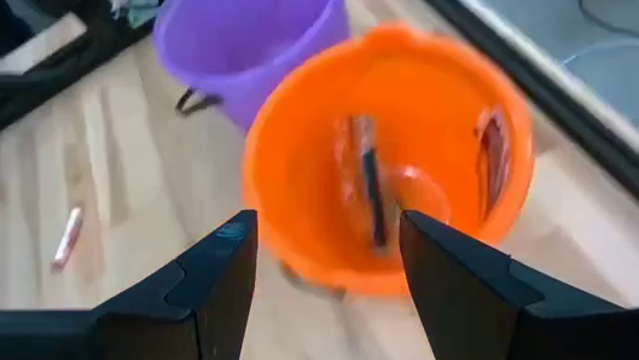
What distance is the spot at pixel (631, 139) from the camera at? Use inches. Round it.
Roughly 12 in.
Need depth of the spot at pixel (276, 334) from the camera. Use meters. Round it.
Roughly 0.34 m.
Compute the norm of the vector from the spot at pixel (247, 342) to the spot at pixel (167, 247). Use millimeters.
Roughly 135 mm.
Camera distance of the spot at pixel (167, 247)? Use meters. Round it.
Roughly 0.41 m.
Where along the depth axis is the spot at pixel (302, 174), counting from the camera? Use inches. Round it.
Roughly 12 in.
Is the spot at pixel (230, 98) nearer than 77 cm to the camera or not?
Yes.
